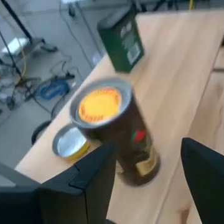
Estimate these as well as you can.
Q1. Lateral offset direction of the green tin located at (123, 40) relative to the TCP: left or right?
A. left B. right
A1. A. left

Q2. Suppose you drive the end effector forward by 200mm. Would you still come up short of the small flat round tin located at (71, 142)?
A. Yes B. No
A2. B. No

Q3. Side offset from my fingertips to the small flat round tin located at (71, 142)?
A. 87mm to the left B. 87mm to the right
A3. A. 87mm to the left

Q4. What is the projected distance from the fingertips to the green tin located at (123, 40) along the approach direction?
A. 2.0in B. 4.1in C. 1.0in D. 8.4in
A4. D. 8.4in

